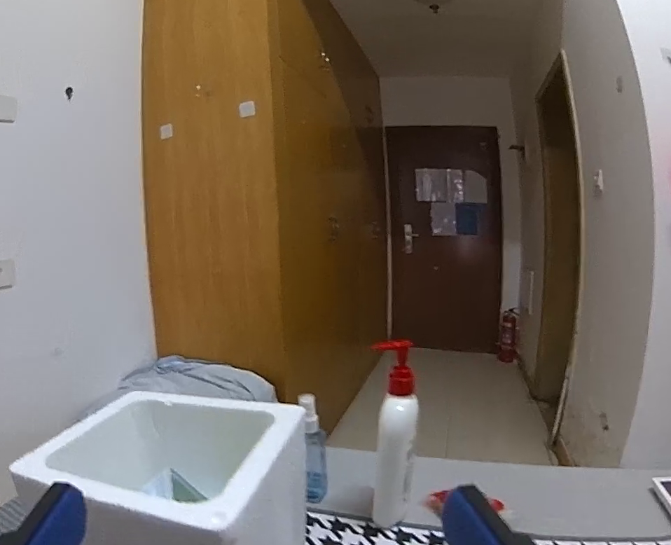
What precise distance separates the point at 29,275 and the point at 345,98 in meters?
2.07

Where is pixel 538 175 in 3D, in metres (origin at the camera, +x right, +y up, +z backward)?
(1.447, 0.743, -2.776)

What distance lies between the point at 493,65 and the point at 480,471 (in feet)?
12.22

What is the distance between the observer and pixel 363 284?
2.94m

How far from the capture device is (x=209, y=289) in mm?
1608

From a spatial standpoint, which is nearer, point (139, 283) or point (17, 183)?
point (17, 183)

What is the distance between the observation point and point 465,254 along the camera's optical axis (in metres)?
3.79

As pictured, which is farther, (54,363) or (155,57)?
(155,57)

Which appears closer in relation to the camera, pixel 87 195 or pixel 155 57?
pixel 87 195

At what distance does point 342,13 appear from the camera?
2556mm

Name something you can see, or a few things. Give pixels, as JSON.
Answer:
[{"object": "red packet", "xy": [438, 501]}, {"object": "small blue spray bottle", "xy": [314, 458]}]

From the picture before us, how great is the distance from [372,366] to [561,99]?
2370 millimetres

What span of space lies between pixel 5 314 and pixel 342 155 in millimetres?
1899

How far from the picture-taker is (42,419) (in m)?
1.08

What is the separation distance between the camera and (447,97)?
370.8 centimetres

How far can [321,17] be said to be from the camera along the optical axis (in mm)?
2121

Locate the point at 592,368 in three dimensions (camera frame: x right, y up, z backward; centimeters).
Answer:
(113.7, -34.1, -159.8)

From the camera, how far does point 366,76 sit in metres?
3.24
